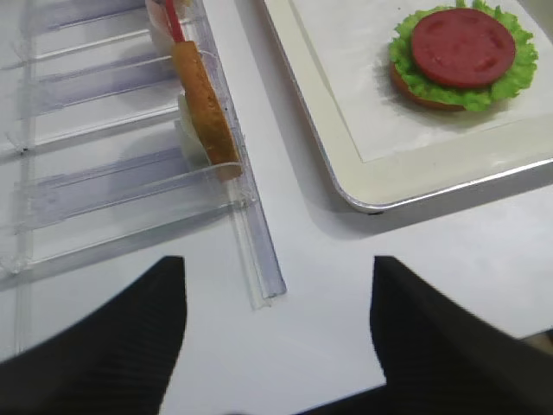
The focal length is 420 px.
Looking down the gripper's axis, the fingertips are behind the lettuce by 238 millimetres.
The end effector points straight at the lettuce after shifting 189 millimetres right and 27 millimetres up.
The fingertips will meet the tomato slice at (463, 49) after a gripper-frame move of 151 millimetres right, 48 millimetres up and 257 millimetres forward.
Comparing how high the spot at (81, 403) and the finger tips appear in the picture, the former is lower.
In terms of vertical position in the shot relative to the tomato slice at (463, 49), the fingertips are further down.
